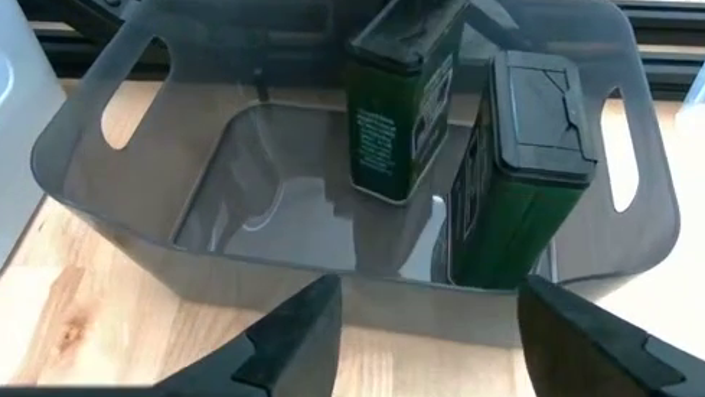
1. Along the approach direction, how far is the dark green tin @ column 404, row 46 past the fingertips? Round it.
8 cm more.
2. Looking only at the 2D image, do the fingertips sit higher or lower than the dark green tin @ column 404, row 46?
In the 2D image, the fingertips appear lower than the dark green tin @ column 404, row 46.
